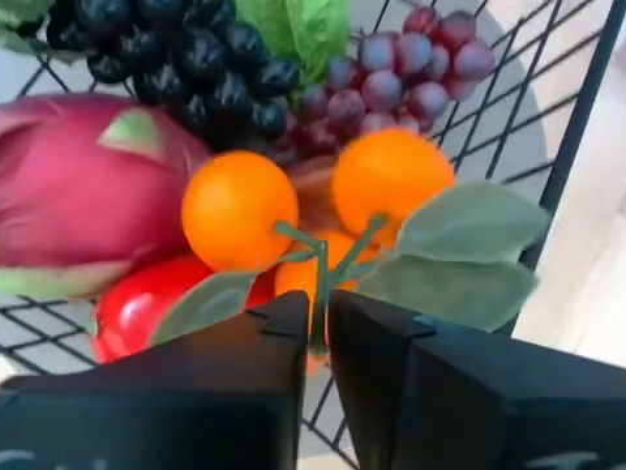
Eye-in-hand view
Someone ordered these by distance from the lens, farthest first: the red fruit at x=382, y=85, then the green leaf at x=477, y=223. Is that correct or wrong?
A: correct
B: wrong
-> A
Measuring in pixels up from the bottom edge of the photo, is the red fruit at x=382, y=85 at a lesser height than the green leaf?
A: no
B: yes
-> A
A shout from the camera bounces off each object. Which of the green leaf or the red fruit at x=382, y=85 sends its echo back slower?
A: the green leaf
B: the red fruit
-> B
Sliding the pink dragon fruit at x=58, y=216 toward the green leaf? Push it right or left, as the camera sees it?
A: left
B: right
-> B
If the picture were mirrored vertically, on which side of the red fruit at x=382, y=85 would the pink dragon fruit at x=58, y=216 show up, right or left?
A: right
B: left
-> B
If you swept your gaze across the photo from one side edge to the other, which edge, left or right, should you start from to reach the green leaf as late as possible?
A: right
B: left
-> B
